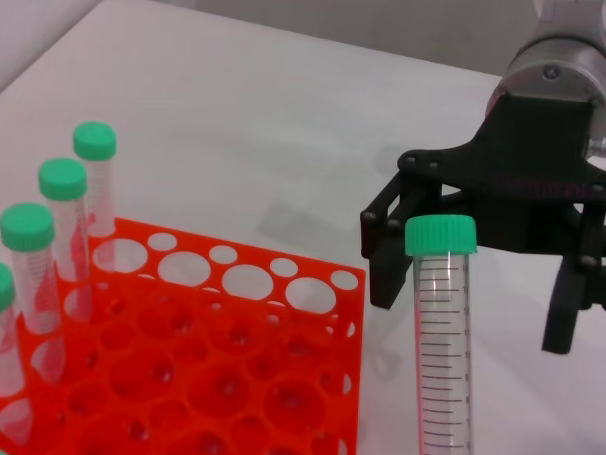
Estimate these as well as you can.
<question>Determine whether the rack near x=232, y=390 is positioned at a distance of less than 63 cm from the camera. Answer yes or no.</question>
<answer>yes</answer>
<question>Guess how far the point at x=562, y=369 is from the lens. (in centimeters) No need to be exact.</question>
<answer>41 cm</answer>
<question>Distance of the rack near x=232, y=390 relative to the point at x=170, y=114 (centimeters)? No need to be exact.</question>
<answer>34 cm</answer>
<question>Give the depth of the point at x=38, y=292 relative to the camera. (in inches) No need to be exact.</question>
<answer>11 in</answer>
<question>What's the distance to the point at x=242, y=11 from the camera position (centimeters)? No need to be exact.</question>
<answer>101 cm</answer>
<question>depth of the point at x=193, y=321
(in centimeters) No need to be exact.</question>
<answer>33 cm</answer>
